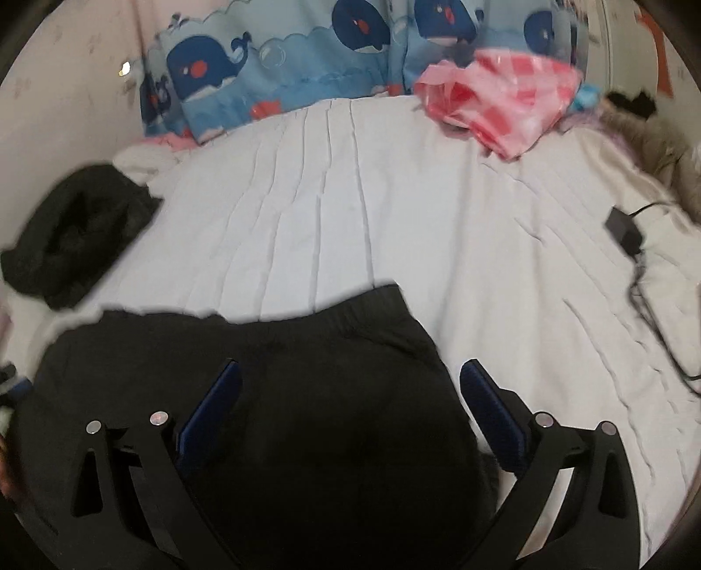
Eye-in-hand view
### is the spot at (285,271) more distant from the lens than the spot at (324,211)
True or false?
False.

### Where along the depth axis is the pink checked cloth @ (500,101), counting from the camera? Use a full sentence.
The distance between the lens and the pink checked cloth @ (500,101) is 35.3 cm.

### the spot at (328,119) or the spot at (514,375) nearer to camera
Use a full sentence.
Weighing the spot at (328,119) against the spot at (514,375) for camera distance, the nearer is the spot at (514,375).

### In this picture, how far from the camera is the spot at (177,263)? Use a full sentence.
The range from the camera to the spot at (177,263) is 35.7 cm.

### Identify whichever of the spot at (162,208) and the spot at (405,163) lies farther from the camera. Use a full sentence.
Of the spot at (162,208) and the spot at (405,163), the camera is farther from the spot at (162,208).

